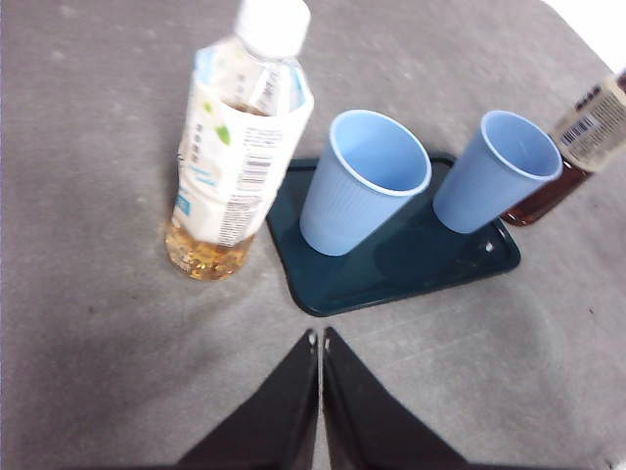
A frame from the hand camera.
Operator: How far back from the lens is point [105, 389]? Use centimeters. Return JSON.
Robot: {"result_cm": 28.0}
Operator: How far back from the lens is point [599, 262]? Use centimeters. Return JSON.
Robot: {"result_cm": 52.7}
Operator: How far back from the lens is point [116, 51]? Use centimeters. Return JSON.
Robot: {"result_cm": 44.1}
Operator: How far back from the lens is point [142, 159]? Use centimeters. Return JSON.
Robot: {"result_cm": 38.3}
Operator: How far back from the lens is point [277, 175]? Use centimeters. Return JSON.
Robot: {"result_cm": 25.7}
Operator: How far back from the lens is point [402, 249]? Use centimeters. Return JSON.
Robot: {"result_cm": 42.5}
